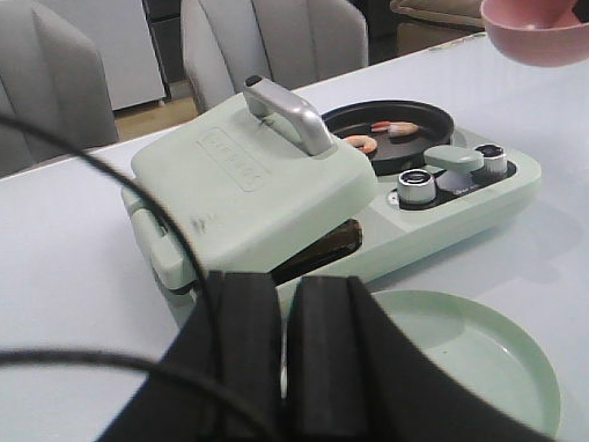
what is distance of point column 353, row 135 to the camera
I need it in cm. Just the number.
65.6
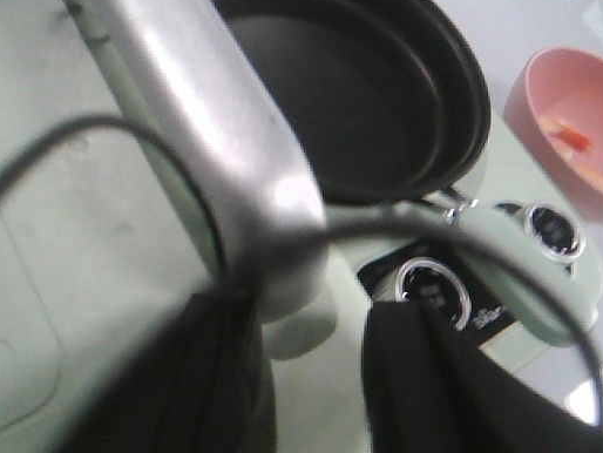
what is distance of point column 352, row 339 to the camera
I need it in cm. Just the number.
13.6
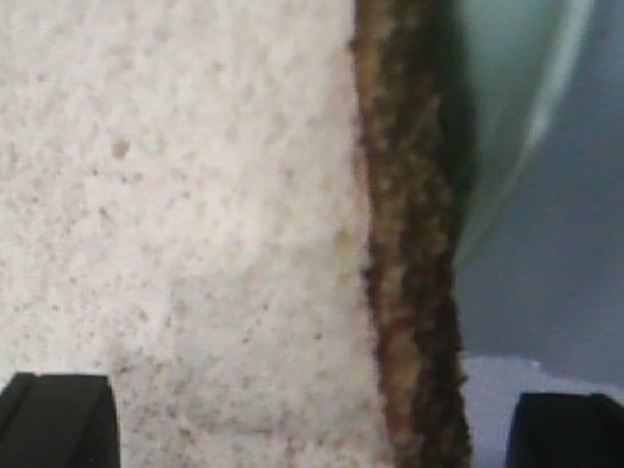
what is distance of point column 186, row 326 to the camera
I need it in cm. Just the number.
12.5
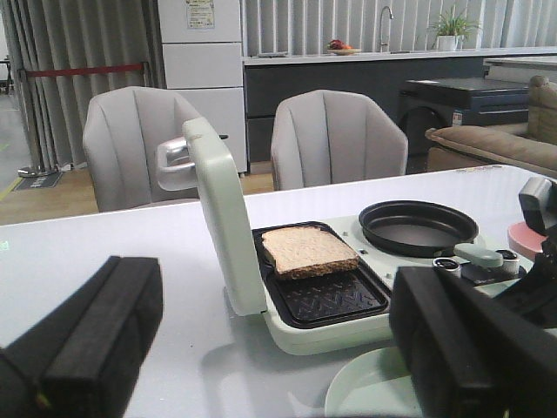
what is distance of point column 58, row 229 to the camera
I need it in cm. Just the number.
81.4
